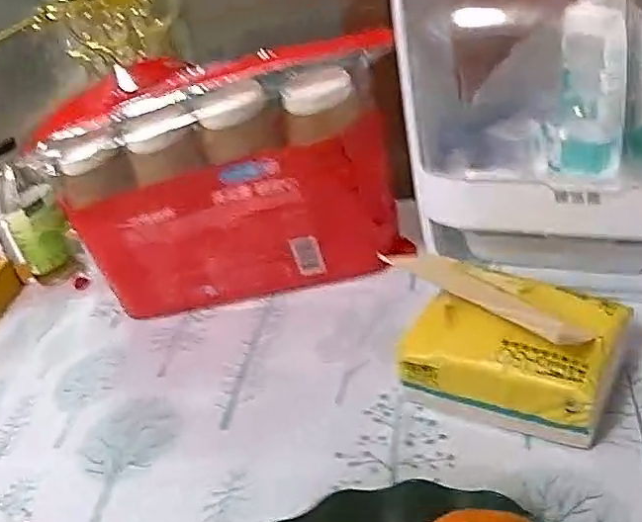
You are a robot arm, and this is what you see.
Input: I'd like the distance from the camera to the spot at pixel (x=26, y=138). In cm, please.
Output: About 68.7cm
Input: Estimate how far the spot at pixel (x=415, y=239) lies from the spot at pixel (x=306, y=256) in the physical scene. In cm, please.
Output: About 11.6cm
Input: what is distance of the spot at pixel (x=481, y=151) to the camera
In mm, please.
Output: About 427mm
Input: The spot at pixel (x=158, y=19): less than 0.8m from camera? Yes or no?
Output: Yes
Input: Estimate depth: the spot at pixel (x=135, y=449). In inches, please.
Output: About 17.4in
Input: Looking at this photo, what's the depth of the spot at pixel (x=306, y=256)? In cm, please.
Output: About 52.8cm
